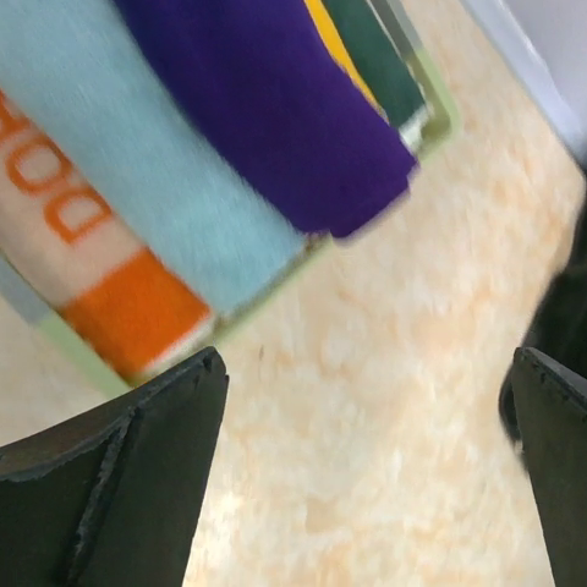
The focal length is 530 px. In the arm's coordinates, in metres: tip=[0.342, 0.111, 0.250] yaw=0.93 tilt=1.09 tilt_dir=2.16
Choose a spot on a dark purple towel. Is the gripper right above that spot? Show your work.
Dark purple towel: at (267, 97)
Spot straight below the gripper: (171, 356)
Offset right in the picture ≈ -0.002 m
Offset up in the picture ≈ 0.112 m
Picture right, in the arm's axes = (cos(yaw), sin(yaw)) = (cos(0.93), sin(0.93)) = (0.598, 0.802)
Picture up, in the arm's axes = (-sin(yaw), cos(yaw)) = (-0.802, 0.598)
Move = offset right * picture right + offset up * picture up = -0.002 * (0.598, 0.802) + 0.112 * (-0.802, 0.598) = (-0.091, 0.065) m
Goal = tip + move = (0.342, 0.111) + (-0.091, 0.065) = (0.251, 0.176) m
Distance to move = sqrt((-0.091)^2 + 0.065^2) = 0.112 m
Lined up (within 0.02 m)? 0.112 >= 0.02, so no
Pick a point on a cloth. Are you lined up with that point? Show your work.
Cloth: at (51, 48)
Spot straight below the gripper: (171, 356)
Offset right in the picture ≈ -0.082 m
Offset up in the picture ≈ 0.123 m
Picture right, in the arm's axes = (cos(yaw), sin(yaw)) = (cos(0.93), sin(0.93)) = (0.598, 0.802)
Picture up, in the arm's axes = (-sin(yaw), cos(yaw)) = (-0.802, 0.598)
Move = offset right * picture right + offset up * picture up = -0.082 * (0.598, 0.802) + 0.123 * (-0.802, 0.598) = (-0.148, 0.008) m
Goal = tip + move = (0.342, 0.111) + (-0.148, 0.008) = (0.194, 0.119) m
Distance to move = sqrt((-0.148)^2 + 0.008^2) = 0.148 m
Lined up (within 0.02 m)? 0.148 >= 0.02, so no
